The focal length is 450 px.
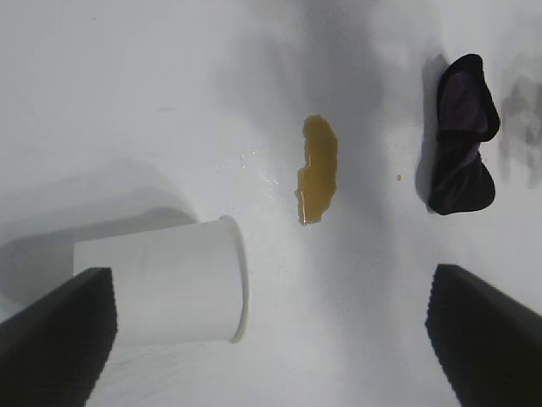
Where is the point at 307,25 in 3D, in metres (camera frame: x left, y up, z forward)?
(-0.024, 0.118, 0.297)

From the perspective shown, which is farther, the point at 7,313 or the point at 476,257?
the point at 476,257

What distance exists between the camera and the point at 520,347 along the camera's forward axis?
0.276 ft

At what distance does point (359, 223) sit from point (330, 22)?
145 millimetres

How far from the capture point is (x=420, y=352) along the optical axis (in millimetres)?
388

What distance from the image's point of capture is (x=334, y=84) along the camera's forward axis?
0.313m

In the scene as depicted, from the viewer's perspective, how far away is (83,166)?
235mm

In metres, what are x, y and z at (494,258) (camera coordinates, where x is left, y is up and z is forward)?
(-0.210, -0.052, 0.426)

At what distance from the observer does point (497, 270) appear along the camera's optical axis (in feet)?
1.413

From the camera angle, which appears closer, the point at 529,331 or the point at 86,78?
the point at 529,331

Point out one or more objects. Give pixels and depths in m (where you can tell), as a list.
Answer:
- white cup (171, 282)
- amber stain (319, 167): 0.313 m
- black rag (459, 132): 0.332 m

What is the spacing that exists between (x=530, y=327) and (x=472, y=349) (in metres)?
0.018

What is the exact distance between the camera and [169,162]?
10.15 inches

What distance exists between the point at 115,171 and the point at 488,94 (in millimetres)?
263

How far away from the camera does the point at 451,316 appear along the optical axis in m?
0.111

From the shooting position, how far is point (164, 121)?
254 millimetres

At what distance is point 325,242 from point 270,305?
59mm

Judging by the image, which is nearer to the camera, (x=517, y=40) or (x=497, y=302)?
(x=497, y=302)
